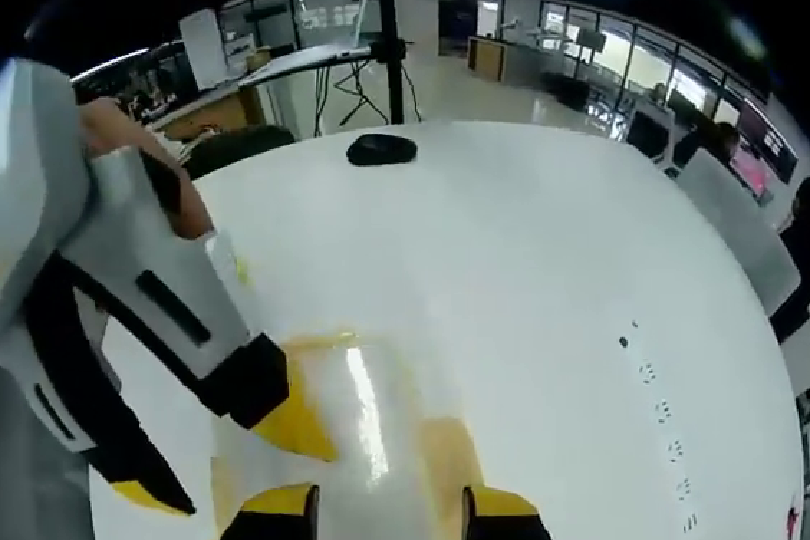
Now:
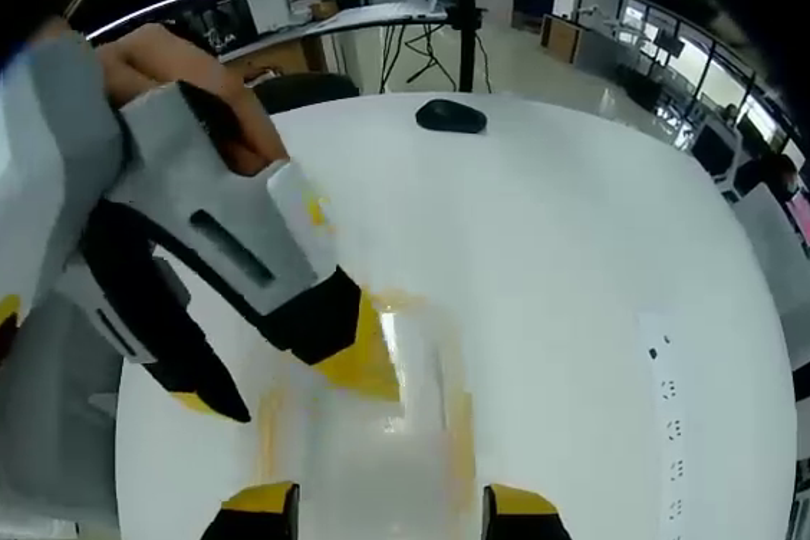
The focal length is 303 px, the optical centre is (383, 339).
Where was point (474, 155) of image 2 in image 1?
[410, 184]
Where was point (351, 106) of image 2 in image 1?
[285, 155]
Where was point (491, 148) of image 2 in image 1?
[426, 174]
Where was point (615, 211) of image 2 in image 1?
[557, 210]
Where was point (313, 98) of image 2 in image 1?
[250, 151]
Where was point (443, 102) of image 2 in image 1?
[372, 136]
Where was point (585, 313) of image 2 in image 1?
[544, 315]
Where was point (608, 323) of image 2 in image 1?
[570, 320]
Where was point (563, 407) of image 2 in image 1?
[541, 413]
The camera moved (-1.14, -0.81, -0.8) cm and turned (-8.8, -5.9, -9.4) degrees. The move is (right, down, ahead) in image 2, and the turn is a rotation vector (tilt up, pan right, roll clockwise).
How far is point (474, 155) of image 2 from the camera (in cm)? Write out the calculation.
Match in image 1: (410, 184)
Lens distortion: too large to triangulate
Depth ≈ 32.3 cm
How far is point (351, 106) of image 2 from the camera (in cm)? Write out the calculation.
Match in image 1: (285, 155)
Lens distortion: too large to triangulate
Depth ≈ 39.8 cm
